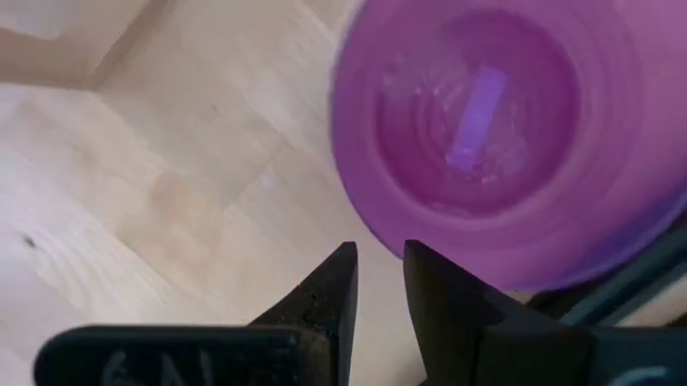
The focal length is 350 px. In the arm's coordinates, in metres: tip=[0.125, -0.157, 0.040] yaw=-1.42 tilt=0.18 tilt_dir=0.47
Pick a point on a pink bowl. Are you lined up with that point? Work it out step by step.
Pink bowl: pixel (509, 100)
Where the gripper would land: (375, 215)
Error right in the picture ~ 0.056 m
Error up in the picture ~ 0.051 m
Picture right, in the arm's axes = (cos(yaw), sin(yaw)) = (cos(-1.42), sin(-1.42)) = (0.150, -0.989)
Picture up, in the arm's axes = (-sin(yaw), cos(yaw)) = (0.989, 0.150)
Move = error right * picture right + error up * picture up = 0.056 * (0.150, -0.989) + 0.051 * (0.989, 0.150) = (0.059, -0.048) m
Target = tip + move = (0.125, -0.157) + (0.059, -0.048) = (0.184, -0.205) m
Distance to move = sqrt(0.059**2 + (-0.048)**2) = 0.076 m
Lined up (within 0.02 m)? 0.076 >= 0.02, so no
